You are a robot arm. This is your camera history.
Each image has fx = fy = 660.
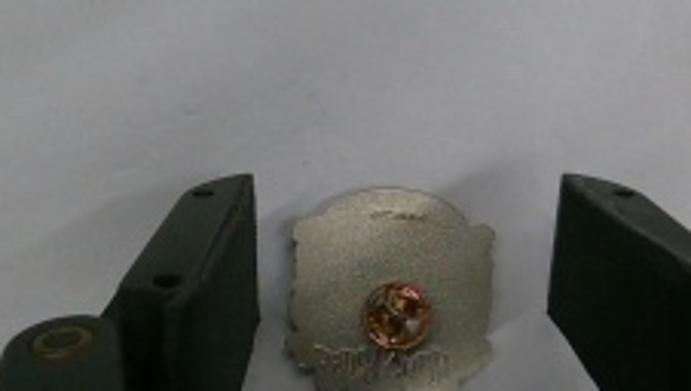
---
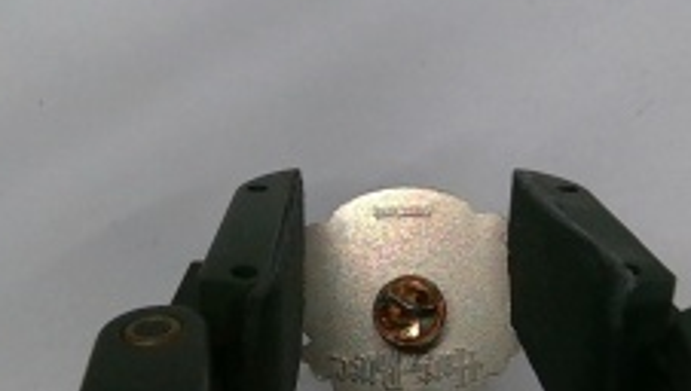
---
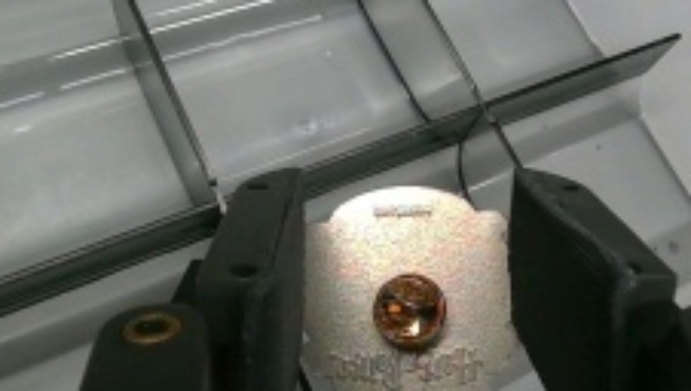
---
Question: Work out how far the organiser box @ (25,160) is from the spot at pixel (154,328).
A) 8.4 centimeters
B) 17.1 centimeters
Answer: A

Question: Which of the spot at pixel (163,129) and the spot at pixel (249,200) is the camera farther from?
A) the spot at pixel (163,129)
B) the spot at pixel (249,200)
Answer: A

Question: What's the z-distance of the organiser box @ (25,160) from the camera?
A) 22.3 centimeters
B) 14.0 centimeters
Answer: B

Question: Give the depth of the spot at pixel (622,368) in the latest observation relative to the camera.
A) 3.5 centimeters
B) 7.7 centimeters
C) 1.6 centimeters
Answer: B

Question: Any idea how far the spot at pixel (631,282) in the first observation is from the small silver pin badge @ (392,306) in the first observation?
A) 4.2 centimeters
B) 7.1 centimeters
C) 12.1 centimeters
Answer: A

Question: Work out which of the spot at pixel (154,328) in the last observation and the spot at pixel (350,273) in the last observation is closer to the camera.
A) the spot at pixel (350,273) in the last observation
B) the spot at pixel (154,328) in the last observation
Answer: B

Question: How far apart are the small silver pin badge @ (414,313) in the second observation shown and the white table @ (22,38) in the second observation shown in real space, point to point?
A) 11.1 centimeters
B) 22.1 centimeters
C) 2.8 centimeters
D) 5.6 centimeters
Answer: A

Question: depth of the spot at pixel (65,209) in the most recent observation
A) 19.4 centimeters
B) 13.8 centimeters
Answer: B

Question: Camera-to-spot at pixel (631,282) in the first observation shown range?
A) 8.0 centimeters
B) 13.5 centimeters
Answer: A

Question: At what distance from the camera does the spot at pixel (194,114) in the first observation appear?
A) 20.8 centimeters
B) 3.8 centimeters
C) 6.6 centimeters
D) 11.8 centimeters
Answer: D

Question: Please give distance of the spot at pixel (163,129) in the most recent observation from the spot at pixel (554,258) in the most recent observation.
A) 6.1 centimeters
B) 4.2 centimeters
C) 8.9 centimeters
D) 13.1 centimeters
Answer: C

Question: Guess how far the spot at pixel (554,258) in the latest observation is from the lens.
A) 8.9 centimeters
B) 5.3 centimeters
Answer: A

